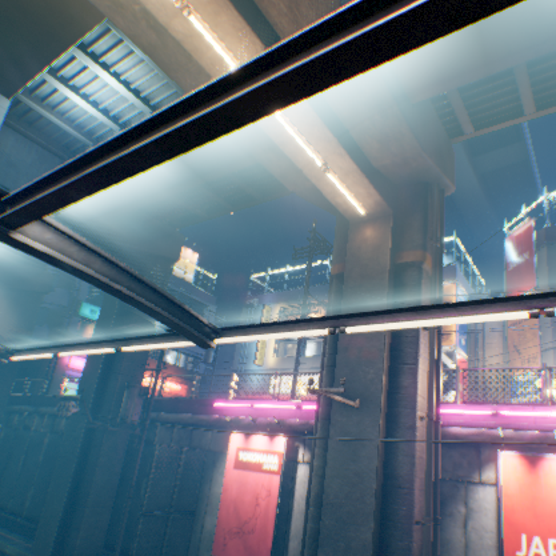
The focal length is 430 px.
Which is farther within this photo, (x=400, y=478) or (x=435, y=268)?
(x=435, y=268)

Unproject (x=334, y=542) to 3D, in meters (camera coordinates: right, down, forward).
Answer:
(1.43, 6.72, 10.10)

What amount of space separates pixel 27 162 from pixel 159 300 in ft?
48.2

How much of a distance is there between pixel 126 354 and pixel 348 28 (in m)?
19.7

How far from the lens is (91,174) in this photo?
3.57 metres

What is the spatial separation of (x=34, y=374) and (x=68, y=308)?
5719 millimetres

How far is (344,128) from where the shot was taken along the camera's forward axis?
447 inches

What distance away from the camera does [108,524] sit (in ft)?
58.8

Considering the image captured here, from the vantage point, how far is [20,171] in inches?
683

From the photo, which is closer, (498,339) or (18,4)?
(18,4)

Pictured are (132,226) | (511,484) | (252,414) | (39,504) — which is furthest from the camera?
(39,504)

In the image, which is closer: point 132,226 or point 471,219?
point 132,226

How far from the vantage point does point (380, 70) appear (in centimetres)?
985

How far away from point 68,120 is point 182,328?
13555 mm

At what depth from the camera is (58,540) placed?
17040mm

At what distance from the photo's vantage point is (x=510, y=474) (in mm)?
10042

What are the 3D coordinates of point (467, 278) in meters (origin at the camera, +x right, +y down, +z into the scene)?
(26.79, 0.19, 58.37)

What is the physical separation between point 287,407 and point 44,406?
19395mm

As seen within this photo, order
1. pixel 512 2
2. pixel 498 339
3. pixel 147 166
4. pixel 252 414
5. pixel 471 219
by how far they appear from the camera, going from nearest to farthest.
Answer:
pixel 512 2 < pixel 147 166 < pixel 252 414 < pixel 498 339 < pixel 471 219

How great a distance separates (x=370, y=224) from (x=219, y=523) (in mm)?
11826

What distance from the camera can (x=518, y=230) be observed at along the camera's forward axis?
25.4 metres

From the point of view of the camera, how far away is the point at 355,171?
38.8ft

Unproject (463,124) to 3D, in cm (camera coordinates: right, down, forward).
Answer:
(585, -473, 1351)
